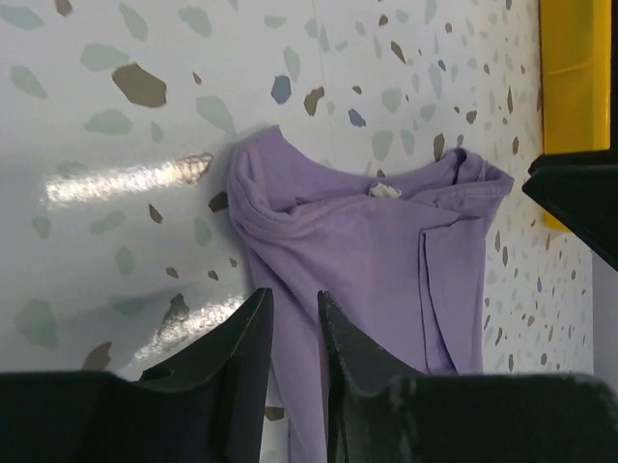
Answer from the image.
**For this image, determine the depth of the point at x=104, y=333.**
14.9 centimetres

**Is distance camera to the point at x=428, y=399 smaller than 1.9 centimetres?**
no

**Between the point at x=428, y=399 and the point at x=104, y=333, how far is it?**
15.2 centimetres

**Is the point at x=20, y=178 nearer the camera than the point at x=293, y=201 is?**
yes

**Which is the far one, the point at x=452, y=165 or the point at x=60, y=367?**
the point at x=452, y=165

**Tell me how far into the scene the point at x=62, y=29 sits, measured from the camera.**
13.5 centimetres

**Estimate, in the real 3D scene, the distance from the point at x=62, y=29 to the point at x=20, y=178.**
5.6 centimetres

